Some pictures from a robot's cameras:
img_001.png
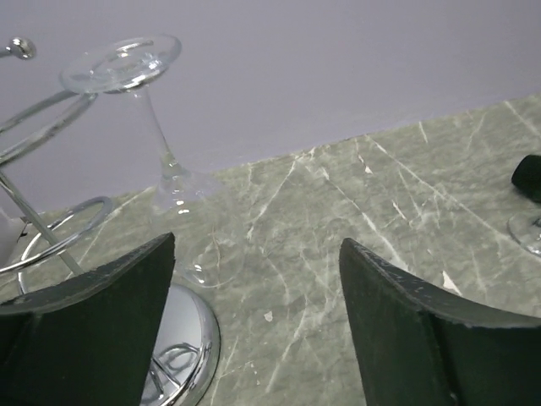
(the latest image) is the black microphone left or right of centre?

right

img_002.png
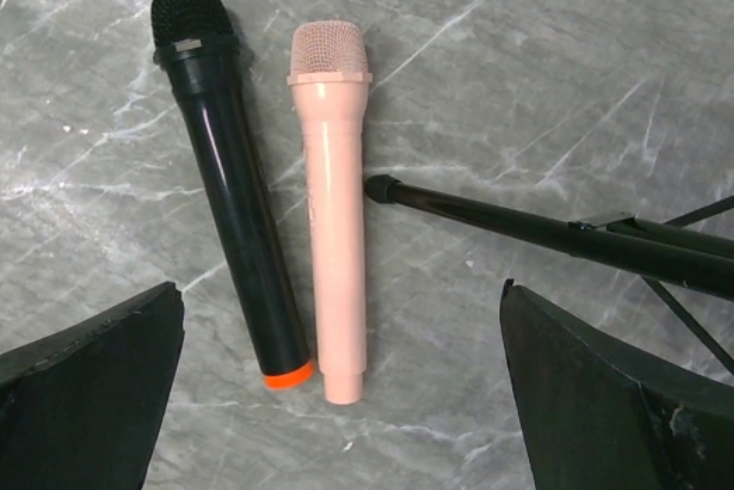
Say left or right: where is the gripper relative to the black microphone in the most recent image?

right

